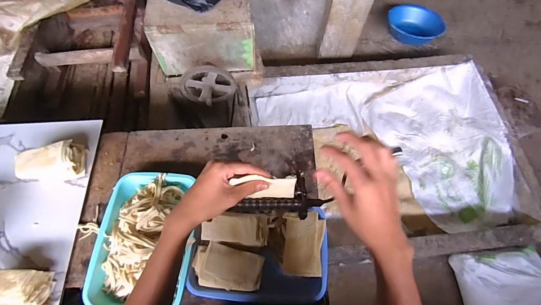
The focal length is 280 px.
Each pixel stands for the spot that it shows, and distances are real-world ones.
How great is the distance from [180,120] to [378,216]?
0.995 m

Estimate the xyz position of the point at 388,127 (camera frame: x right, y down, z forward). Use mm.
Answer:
(718, -151, 1698)

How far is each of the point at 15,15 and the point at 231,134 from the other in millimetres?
1137

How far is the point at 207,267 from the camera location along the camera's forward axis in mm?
596

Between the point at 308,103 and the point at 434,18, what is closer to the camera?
the point at 308,103

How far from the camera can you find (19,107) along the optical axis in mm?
1172

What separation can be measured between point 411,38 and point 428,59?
36.3 centimetres

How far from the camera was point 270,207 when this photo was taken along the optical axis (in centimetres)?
47.2

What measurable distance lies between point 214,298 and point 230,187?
0.348 m

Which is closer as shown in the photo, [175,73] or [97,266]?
[97,266]

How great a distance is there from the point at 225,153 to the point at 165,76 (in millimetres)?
517

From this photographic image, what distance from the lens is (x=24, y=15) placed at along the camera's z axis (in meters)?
1.161

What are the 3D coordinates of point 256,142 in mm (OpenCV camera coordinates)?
(-40, -29, 789)

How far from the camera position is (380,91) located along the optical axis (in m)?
1.840

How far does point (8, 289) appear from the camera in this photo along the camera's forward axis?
560 mm

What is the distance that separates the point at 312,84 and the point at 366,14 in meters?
0.492

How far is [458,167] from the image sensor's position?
1.656 meters

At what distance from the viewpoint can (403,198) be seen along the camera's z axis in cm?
154.0

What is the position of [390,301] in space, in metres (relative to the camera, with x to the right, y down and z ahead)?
(0.157, 0.194, 0.365)

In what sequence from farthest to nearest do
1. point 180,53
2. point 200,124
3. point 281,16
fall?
1. point 281,16
2. point 200,124
3. point 180,53

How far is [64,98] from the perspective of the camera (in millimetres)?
1273

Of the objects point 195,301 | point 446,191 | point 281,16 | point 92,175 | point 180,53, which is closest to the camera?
point 195,301
